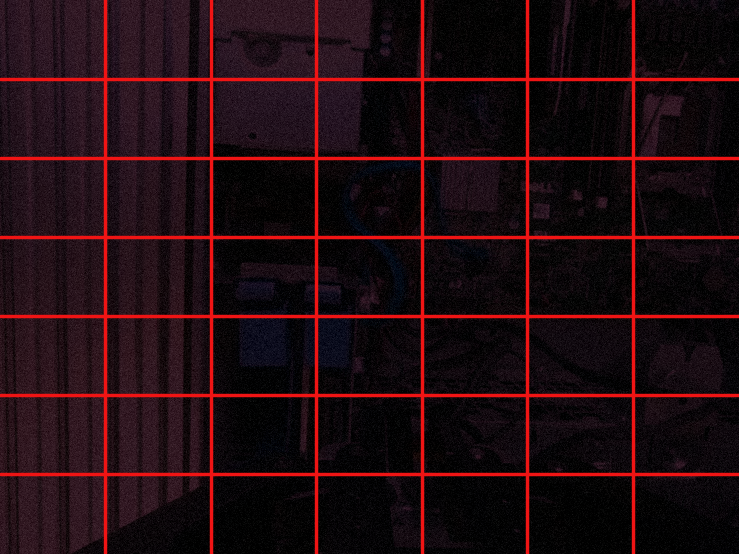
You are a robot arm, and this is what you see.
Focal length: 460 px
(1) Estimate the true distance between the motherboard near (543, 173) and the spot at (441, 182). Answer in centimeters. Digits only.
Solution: 8.2
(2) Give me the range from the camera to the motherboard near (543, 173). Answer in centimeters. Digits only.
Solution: 35.0
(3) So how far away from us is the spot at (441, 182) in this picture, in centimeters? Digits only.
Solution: 33.7
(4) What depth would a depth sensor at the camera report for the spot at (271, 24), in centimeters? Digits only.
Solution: 18.7
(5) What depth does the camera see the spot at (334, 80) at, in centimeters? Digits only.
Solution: 19.3
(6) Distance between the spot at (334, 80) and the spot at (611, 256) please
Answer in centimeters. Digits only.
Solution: 27.6
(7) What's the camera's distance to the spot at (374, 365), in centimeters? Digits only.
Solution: 35.1
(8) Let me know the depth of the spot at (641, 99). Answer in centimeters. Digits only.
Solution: 34.8
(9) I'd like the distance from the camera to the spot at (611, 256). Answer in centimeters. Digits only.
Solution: 36.3
